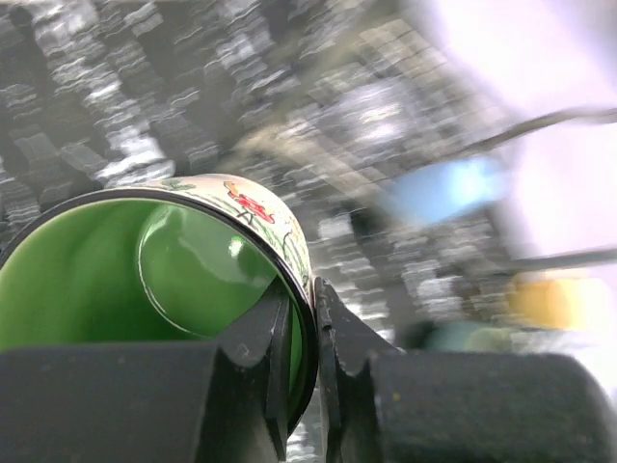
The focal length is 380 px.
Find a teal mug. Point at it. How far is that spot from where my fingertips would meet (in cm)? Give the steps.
Where the fingertips would meet: at (305, 284), depth ≈ 14.9 cm
Teal mug: at (164, 259), depth ≈ 17.3 cm
Ahead = object depth - fingertip depth = 17.3 - 14.9 = 2.4 cm
Right of the fingertips ≈ -6.5 cm
Down from the fingertips ≈ -0.8 cm
Distance = sqrt(ahead^2 + right^2 + down^2) = sqrt(2.4^2 + (-6.5)^2 + (-0.8)^2) = 7.0 cm
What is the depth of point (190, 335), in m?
0.182
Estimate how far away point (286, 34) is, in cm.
50.4
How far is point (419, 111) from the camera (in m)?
0.602
